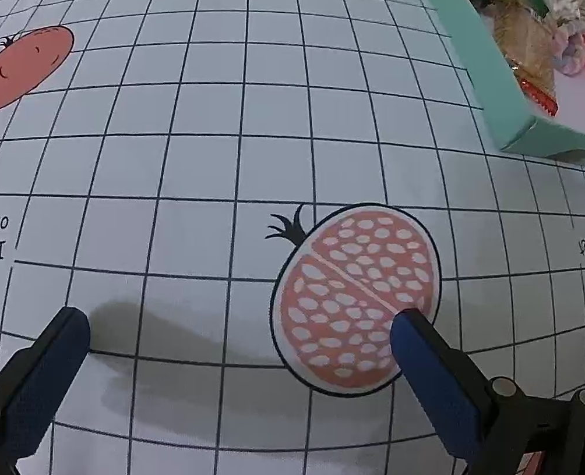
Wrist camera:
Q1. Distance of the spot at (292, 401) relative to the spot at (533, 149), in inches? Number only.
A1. 6

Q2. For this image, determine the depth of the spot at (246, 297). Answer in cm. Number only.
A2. 12

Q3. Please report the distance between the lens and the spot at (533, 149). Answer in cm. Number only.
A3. 15

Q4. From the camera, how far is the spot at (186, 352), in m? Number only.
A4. 0.11

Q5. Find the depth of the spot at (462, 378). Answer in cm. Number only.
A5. 8

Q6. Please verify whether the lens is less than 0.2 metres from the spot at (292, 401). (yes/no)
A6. Yes

